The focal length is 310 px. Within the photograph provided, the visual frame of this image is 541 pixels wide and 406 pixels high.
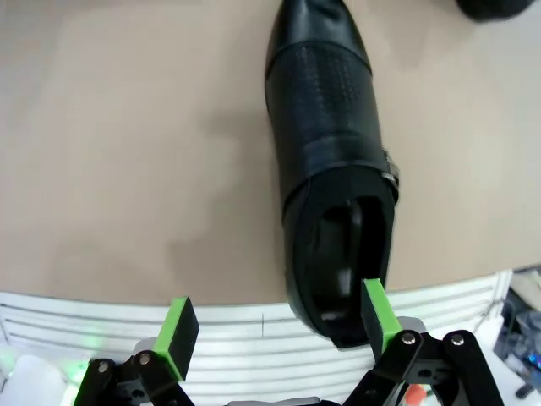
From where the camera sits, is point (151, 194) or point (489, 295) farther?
point (489, 295)

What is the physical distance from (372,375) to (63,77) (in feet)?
0.946

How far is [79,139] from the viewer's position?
0.213 meters

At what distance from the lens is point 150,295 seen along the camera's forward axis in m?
0.251

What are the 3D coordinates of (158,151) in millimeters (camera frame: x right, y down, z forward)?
(-91, -45, 227)

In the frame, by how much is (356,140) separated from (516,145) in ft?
0.905

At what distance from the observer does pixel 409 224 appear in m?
0.277

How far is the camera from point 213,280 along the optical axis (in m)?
0.257

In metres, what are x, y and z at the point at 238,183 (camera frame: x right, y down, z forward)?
(-0.028, -0.020, 0.243)

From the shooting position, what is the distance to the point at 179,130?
22.7 cm

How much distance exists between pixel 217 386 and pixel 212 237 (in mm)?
341

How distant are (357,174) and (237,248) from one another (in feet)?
0.428

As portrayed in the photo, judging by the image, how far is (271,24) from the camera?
0.219 meters

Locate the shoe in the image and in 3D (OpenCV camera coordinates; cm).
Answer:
(325, 161), at (2.8, -2.6, 16.5)

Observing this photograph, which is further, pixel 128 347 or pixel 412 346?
pixel 128 347

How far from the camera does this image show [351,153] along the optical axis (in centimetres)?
16.5

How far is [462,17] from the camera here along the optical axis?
0.239 m

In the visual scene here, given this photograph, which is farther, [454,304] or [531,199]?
[454,304]
